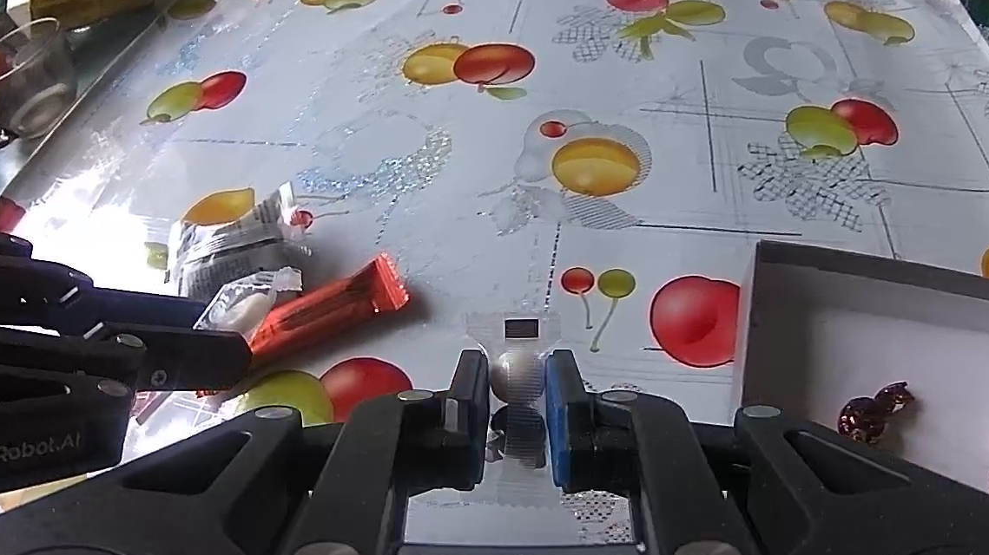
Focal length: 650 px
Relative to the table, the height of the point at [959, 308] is 0.9 inches.
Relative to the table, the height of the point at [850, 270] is 1.4 inches.
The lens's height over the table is 10.6 inches.
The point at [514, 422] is 5.8 inches above the table.
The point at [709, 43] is 0.0 inches above the table.
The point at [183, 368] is 5.0 inches above the table.
